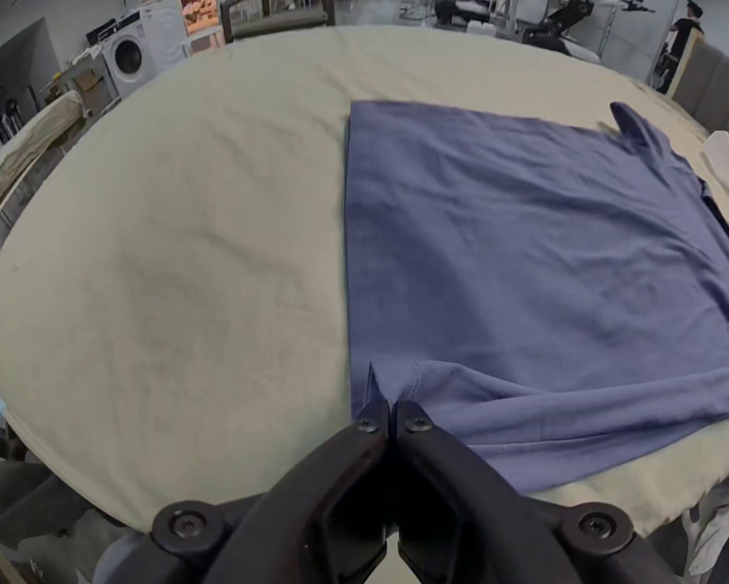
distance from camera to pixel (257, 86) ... 0.40 m
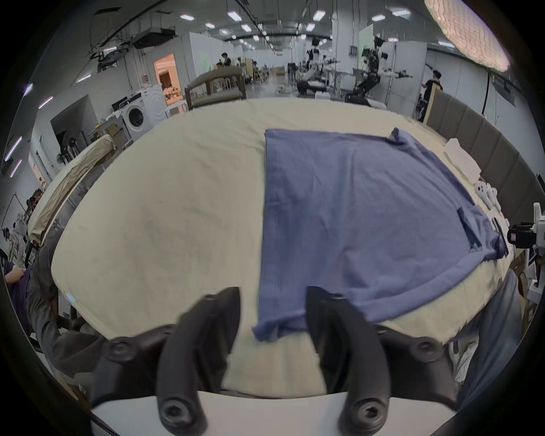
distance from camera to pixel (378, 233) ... 0.21 m
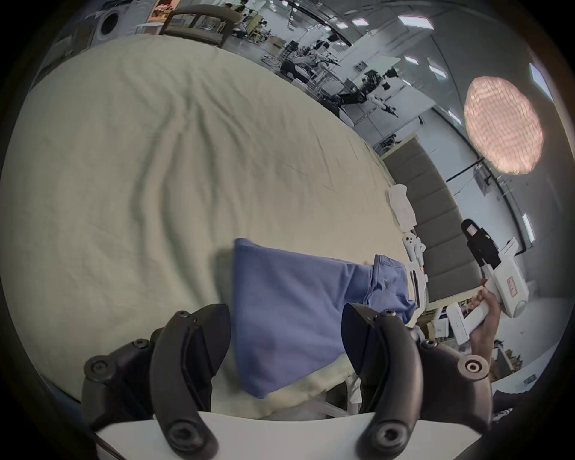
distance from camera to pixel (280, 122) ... 0.37 m
